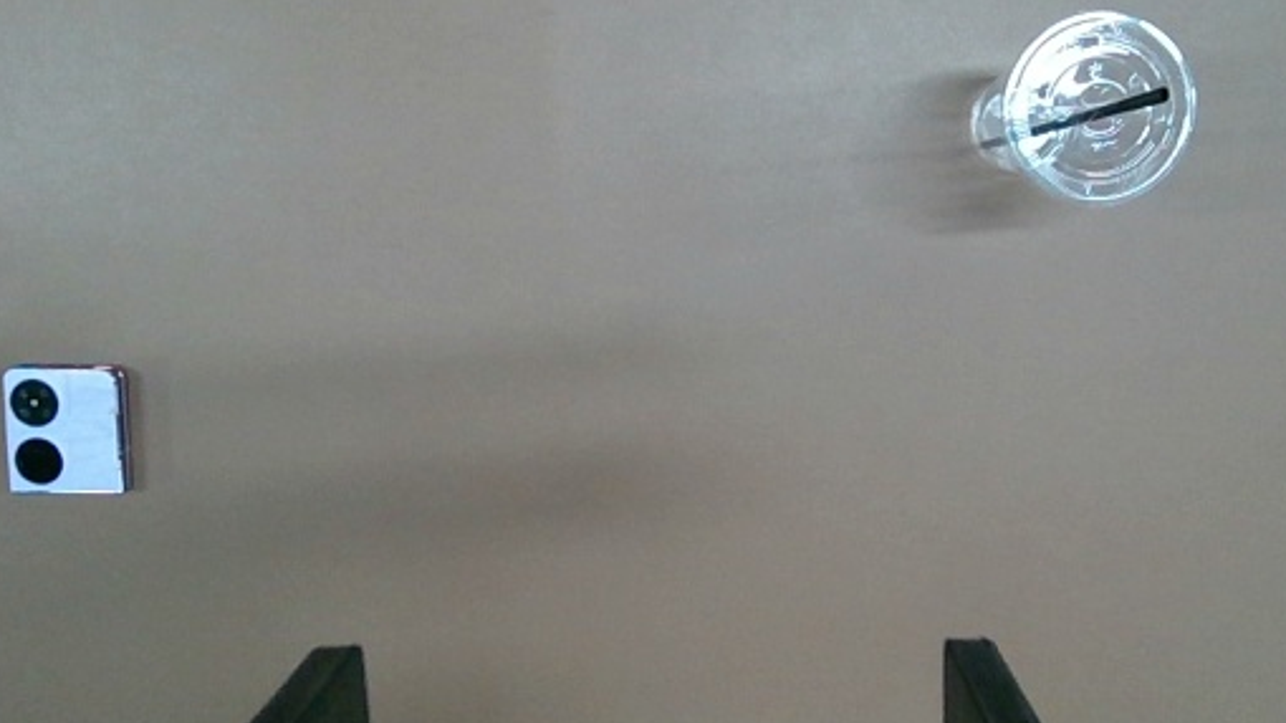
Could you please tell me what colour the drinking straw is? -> The drinking straw is black.
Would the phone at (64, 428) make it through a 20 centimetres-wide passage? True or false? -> True
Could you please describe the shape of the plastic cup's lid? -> The plastic cup's lid is round.
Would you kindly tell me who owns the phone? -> I'm sorry, but I can't tell from the photo who owns the phone.
